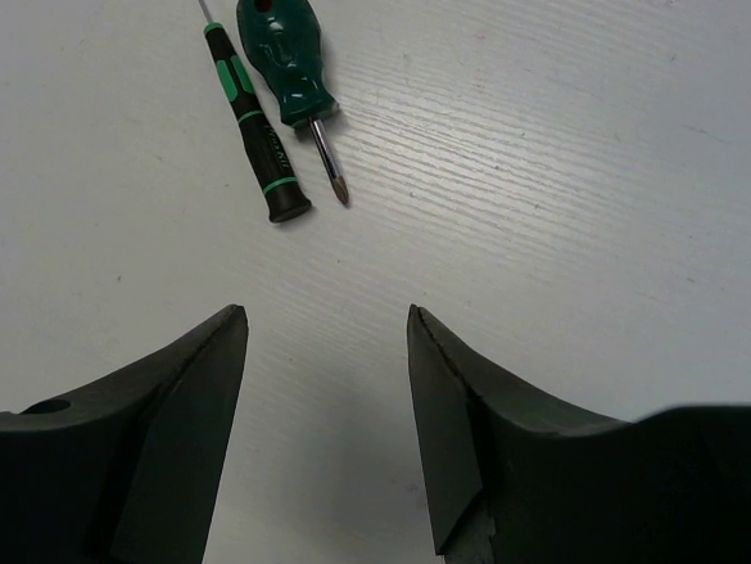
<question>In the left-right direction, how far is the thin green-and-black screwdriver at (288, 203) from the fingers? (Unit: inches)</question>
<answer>Left: 0.8 in</answer>
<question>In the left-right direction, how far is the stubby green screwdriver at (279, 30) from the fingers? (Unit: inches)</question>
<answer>Left: 0.9 in</answer>
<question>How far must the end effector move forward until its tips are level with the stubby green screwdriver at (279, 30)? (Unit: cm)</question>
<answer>Roughly 12.0 cm</answer>
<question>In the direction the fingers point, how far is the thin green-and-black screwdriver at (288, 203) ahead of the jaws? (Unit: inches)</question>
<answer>Roughly 3.0 in</answer>
